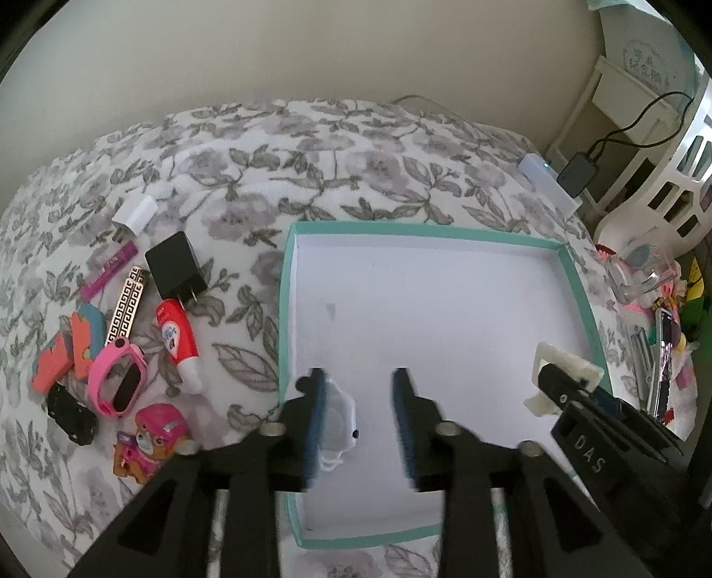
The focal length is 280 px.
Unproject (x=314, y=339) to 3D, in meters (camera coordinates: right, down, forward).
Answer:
(-0.031, 0.038, 0.206)

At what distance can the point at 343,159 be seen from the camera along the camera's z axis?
31.4 cm

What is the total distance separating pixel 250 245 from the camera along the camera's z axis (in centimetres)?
24.2

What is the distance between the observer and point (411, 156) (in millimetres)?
336

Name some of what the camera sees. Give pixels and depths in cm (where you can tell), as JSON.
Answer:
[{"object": "pink watch", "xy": [119, 379], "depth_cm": 16.7}, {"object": "red tube", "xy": [179, 338], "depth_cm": 17.5}, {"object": "black charger", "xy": [177, 265], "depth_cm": 19.5}, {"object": "white plug", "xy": [135, 214], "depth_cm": 22.2}, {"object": "shallow teal-rimmed box", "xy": [480, 318], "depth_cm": 23.1}, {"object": "pale blue watch", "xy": [342, 416]}]

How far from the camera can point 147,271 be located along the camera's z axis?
0.208 meters

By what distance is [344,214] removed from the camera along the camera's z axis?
0.271 metres

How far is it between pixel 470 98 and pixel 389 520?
24.82 inches

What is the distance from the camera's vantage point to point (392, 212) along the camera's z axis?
28.1 cm

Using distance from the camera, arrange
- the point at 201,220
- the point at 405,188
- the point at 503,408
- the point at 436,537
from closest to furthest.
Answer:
the point at 436,537 < the point at 503,408 < the point at 201,220 < the point at 405,188

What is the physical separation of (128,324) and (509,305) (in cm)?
34.5

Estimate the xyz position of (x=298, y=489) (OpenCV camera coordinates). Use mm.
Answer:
(-16, 54, 61)

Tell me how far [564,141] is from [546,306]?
49.0 centimetres

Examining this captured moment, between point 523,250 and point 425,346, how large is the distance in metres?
0.166

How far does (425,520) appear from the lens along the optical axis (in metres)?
0.147

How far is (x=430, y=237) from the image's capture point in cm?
24.8

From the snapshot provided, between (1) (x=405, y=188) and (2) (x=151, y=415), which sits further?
(1) (x=405, y=188)
